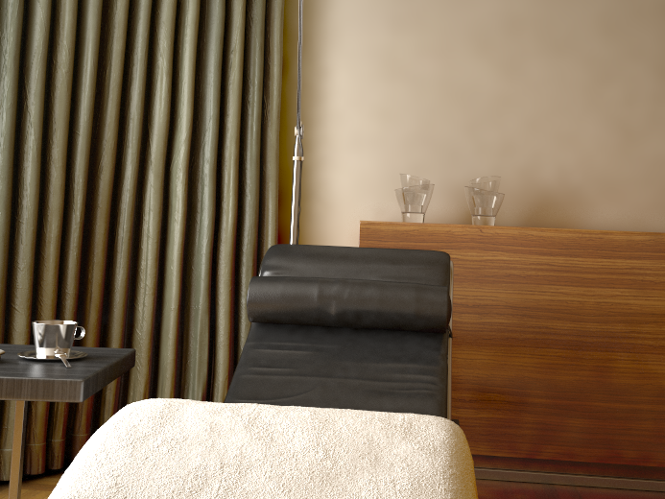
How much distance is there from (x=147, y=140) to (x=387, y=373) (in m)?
1.40

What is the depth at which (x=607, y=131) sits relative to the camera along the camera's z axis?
3.43 m

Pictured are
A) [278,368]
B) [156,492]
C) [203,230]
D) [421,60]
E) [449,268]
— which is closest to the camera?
[156,492]

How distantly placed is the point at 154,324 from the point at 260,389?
1.09 m

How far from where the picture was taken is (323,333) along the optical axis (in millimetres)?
2417

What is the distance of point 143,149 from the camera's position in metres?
3.14

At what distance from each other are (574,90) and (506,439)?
1.44 meters

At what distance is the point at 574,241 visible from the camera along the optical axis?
3.02 meters

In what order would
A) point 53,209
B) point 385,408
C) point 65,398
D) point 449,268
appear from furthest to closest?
1. point 53,209
2. point 449,268
3. point 385,408
4. point 65,398

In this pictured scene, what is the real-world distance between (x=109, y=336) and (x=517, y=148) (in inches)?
69.5

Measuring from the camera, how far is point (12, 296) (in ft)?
9.11

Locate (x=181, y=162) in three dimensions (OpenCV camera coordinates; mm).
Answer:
(-557, -322, 3138)

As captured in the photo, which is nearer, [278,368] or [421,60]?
[278,368]

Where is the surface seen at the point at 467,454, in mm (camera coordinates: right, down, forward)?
(217, 326, 1382)

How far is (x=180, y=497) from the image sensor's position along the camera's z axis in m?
1.23

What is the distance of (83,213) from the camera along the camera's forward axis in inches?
115

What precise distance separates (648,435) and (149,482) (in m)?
2.22

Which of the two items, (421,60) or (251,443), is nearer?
(251,443)

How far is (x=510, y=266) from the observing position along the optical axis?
3042mm

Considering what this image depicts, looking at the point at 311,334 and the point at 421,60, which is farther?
the point at 421,60

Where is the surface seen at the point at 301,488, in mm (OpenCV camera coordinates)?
(-43, 339, 1243)

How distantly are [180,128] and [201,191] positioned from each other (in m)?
0.25

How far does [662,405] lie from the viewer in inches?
117
